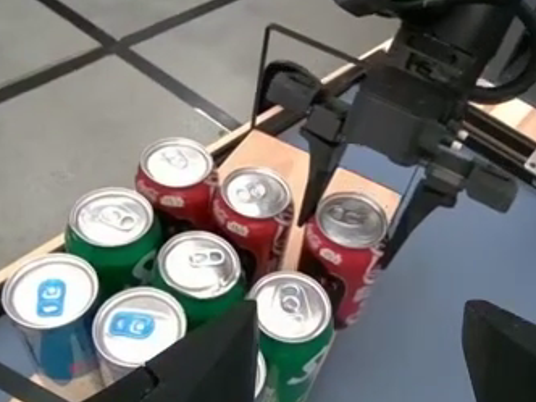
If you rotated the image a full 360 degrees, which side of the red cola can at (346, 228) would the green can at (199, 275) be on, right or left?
Left.
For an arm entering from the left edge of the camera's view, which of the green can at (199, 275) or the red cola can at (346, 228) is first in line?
The green can.
